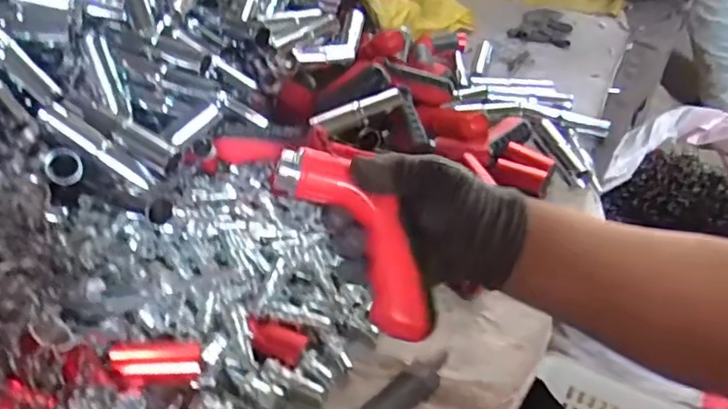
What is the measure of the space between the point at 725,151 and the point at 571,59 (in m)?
0.329

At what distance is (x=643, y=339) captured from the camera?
15.25 inches

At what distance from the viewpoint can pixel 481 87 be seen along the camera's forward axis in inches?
35.14

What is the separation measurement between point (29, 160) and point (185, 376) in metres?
0.250

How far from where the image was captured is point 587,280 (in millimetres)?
385

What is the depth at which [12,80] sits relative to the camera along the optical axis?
0.571m

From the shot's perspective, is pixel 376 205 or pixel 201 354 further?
pixel 201 354

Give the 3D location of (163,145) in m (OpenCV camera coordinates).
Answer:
(-0.193, -0.057, 0.562)

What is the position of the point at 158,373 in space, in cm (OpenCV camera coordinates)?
(-15.0, 12.3, 42.5)

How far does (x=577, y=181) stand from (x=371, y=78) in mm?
278

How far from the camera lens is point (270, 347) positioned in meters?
0.474

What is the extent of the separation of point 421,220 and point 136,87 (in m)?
0.409

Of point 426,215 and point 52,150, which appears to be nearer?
point 426,215

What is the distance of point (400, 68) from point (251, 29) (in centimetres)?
20.1

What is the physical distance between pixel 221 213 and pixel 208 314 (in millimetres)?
143

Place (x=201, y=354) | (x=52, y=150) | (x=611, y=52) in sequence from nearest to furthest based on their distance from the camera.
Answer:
(x=201, y=354)
(x=52, y=150)
(x=611, y=52)

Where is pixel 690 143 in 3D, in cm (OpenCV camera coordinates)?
(49.0, -9.2, 87.7)

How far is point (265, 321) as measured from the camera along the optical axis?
1.603 feet

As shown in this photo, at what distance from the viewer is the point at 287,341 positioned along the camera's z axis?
1.556 ft

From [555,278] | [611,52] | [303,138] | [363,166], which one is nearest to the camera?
[363,166]

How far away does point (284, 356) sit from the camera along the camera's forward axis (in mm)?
469

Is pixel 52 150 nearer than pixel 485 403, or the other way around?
pixel 485 403

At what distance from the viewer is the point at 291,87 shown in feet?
2.206
